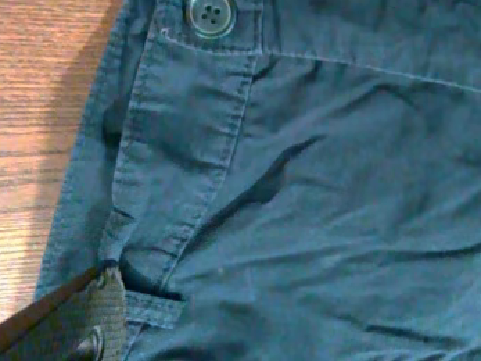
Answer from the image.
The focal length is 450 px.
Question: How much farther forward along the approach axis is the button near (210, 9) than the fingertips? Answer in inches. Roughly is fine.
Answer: That'd be 4 in.

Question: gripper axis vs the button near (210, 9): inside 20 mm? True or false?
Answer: False

